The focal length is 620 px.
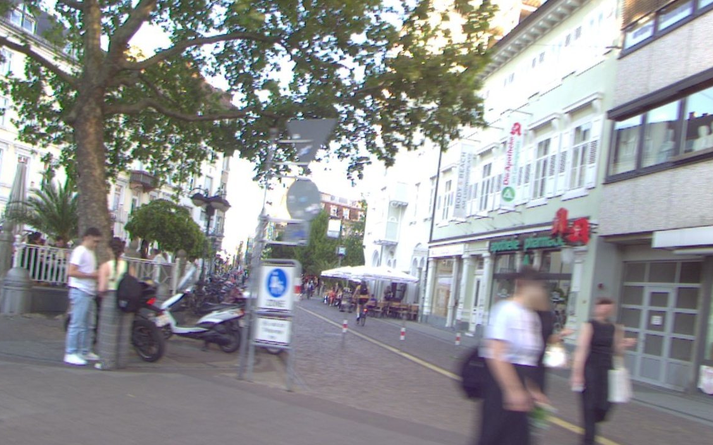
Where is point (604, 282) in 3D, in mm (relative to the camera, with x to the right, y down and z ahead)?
(6860, 1590, 17044)

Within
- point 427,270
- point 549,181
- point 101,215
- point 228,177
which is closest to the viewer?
point 101,215

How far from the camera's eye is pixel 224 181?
74.5 meters

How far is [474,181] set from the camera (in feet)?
90.9

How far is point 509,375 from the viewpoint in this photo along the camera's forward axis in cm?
418

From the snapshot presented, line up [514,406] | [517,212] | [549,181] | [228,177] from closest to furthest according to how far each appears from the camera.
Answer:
[514,406] → [549,181] → [517,212] → [228,177]

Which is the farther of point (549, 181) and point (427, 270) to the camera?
point (427, 270)

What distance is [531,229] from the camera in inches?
840

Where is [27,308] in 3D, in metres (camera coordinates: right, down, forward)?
(-6.37, 1.62, 12.15)

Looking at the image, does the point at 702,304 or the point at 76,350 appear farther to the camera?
the point at 702,304

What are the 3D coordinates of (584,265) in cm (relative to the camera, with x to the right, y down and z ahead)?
(670, 123, 1817)

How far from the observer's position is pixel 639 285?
16.1 meters

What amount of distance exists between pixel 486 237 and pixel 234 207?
10.5 m

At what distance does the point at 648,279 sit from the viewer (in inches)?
620

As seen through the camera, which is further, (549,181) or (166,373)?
(549,181)

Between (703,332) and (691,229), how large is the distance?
7.14ft

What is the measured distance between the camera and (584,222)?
1712 centimetres

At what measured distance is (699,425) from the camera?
940 cm

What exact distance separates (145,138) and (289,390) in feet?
44.4

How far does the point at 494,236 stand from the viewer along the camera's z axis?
2423 centimetres

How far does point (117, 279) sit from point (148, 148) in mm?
13331

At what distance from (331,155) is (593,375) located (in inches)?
552

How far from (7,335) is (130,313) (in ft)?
10.6
